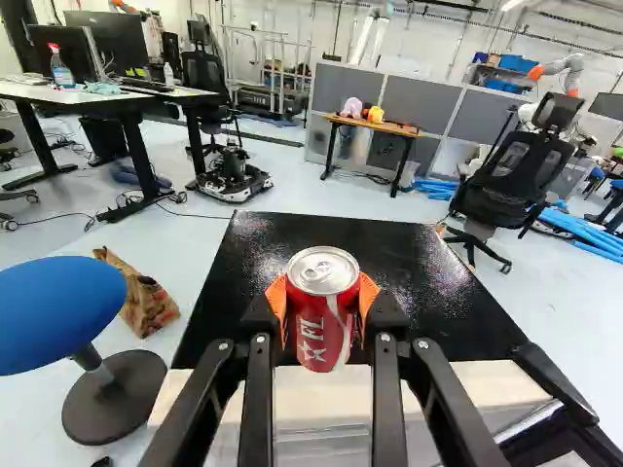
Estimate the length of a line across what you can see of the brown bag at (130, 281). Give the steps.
True size ≈ 41.3 cm
Opposite edges: (111, 251), (160, 328)
Apparent size = √((160 − 111)² + (328 − 251)²) = 91 px
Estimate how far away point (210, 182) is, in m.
2.055
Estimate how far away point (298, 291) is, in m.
0.163
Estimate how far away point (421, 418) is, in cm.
23.6
